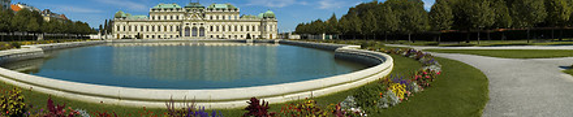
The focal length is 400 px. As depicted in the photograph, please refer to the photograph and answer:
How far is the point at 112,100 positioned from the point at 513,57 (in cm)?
2230

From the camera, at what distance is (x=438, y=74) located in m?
17.4

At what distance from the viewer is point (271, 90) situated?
424 inches

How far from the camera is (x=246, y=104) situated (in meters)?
10.1

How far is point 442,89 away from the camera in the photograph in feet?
47.4

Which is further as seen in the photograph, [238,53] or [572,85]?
[238,53]

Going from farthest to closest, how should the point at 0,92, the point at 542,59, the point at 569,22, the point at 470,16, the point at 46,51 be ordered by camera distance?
1. the point at 569,22
2. the point at 470,16
3. the point at 46,51
4. the point at 542,59
5. the point at 0,92

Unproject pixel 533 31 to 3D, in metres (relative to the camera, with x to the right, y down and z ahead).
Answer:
(31.78, -3.75, 63.36)

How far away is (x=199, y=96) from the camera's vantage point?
31.1 ft

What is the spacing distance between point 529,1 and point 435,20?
30.8 feet

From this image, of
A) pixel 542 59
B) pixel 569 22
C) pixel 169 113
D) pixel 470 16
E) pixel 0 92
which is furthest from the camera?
pixel 569 22

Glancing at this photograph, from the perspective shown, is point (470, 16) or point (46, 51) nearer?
point (46, 51)

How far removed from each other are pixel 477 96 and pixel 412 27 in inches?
1786

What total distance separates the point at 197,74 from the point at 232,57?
14.0 metres

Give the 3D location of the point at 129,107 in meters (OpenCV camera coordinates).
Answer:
(-3.97, 1.24, 9.50)

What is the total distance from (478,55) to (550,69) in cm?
1055

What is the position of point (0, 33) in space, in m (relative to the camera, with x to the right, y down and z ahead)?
(-49.48, -4.27, 60.25)

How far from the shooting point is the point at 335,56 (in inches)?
1375

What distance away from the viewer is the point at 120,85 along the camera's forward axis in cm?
1456

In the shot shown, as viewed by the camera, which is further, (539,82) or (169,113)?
(539,82)

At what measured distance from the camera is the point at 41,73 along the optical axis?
59.8 ft

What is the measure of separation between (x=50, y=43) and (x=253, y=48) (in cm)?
2523

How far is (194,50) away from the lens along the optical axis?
47.8 metres
